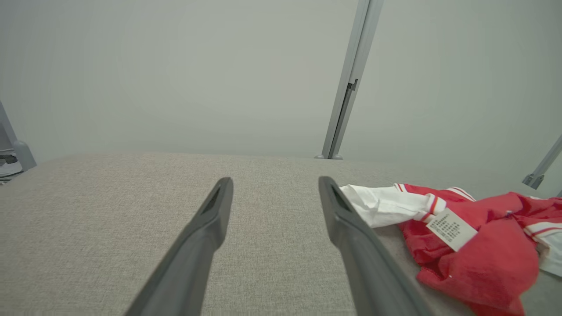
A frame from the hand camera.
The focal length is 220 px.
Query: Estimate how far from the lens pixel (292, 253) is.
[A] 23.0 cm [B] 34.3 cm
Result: [A] 23.0 cm
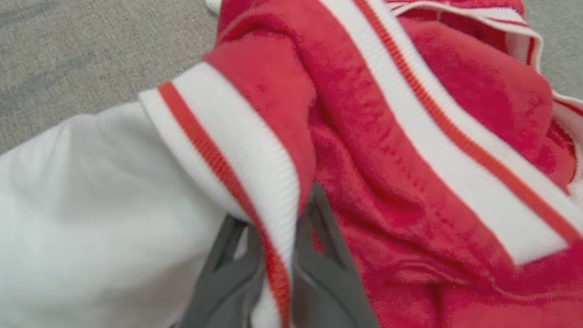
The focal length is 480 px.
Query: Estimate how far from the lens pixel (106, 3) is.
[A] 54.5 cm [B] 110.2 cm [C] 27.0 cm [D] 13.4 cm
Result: [C] 27.0 cm
